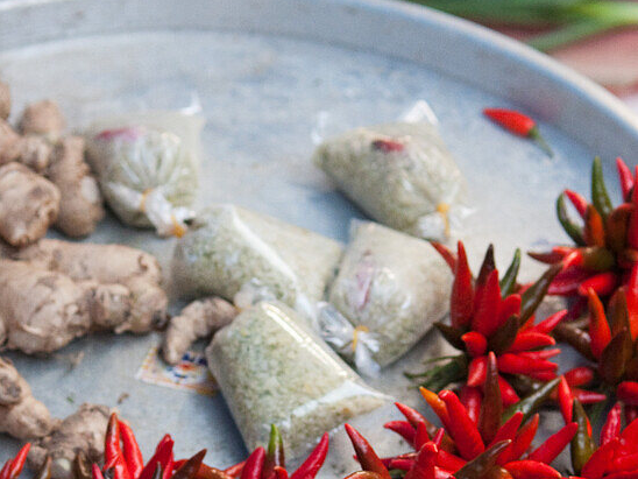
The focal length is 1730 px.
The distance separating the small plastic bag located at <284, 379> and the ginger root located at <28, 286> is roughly 124 millimetres.
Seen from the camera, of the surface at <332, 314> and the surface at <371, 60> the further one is the surface at <371, 60>.
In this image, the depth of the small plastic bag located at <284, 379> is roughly 732 millimetres.
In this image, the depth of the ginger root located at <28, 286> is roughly 764 millimetres.
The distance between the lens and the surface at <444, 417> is 705 millimetres.
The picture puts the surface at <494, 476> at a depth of 680 millimetres.
